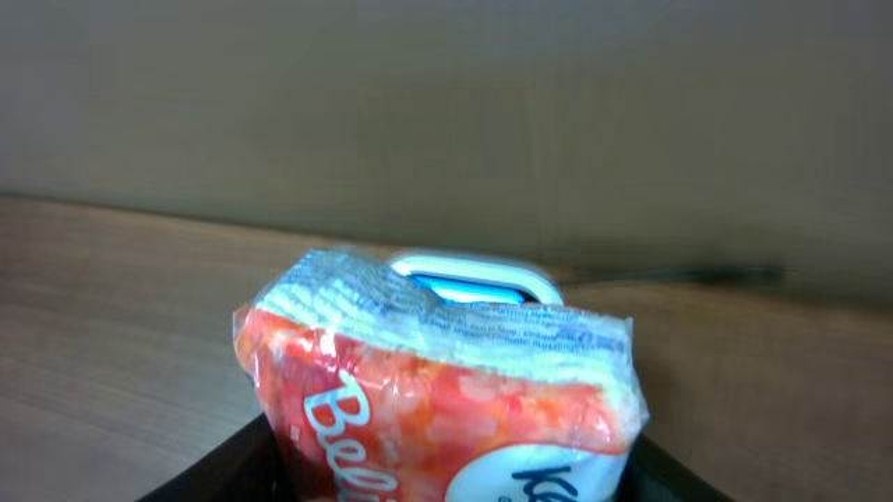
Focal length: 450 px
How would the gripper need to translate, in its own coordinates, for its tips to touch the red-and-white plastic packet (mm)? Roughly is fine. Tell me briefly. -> Approximately 0 millimeters to the left, 25 millimeters up and 23 millimeters back.
